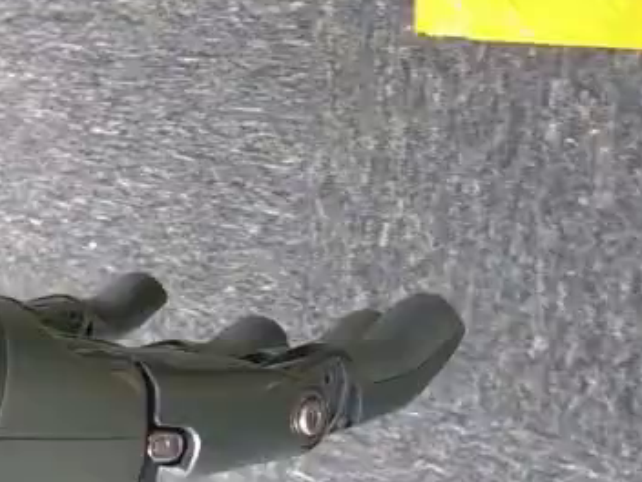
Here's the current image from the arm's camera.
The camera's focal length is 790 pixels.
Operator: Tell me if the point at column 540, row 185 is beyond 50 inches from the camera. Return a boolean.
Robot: false
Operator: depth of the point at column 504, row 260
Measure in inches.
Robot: approx. 25.7 inches
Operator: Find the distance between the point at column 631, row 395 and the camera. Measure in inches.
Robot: approx. 24.6 inches
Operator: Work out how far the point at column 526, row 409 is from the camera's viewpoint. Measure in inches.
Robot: approx. 26.5 inches
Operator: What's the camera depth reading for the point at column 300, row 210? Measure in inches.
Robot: approx. 29.1 inches
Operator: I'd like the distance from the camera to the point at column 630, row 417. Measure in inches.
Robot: approx. 24.8 inches
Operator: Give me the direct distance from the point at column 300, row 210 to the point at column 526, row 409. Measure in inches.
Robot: approx. 10.1 inches
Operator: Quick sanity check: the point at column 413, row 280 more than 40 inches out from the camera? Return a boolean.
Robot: false
